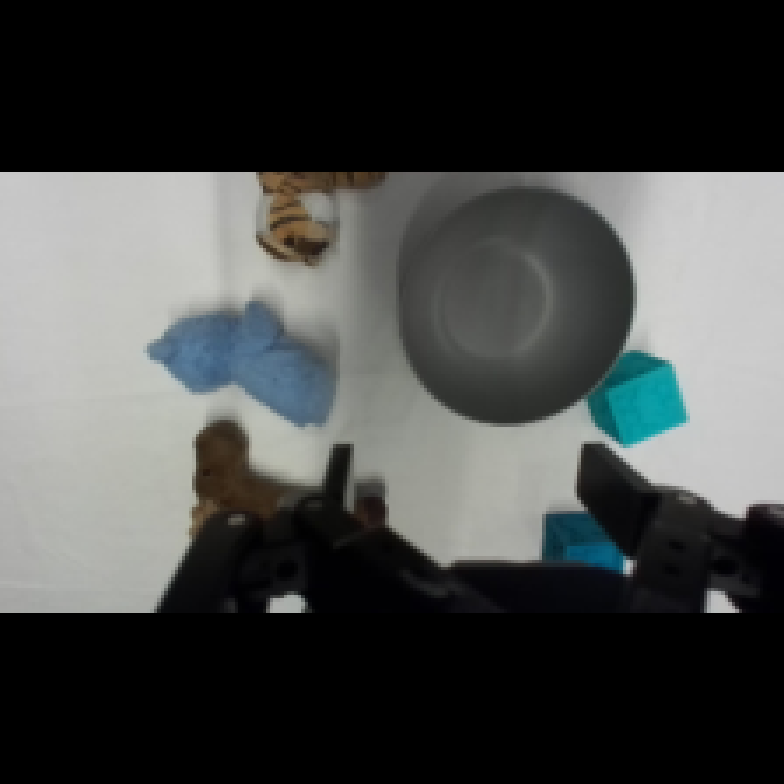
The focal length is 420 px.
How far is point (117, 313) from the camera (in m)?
0.368
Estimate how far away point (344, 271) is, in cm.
36.1
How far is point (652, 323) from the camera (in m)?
0.378
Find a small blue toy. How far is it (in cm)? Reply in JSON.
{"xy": [642, 397], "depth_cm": 34.8}
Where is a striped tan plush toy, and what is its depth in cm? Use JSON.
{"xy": [299, 208], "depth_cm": 30.0}
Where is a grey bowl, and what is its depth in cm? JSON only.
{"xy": [519, 302], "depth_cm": 36.6}
